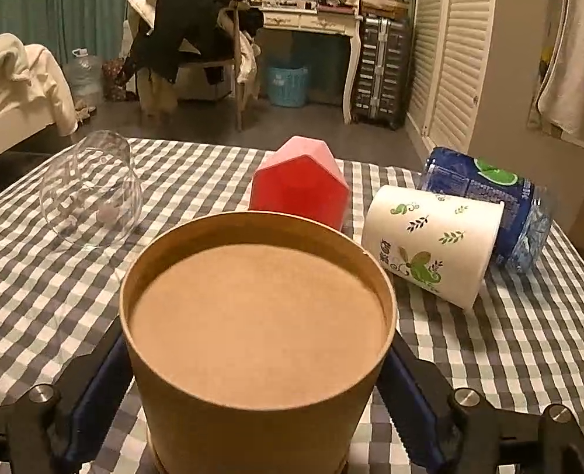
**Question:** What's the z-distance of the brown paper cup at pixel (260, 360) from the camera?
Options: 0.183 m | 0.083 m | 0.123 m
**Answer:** 0.083 m

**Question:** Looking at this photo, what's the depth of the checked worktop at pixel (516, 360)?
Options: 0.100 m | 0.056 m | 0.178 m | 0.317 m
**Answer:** 0.178 m

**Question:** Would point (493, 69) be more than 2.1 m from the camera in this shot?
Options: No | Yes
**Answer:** No

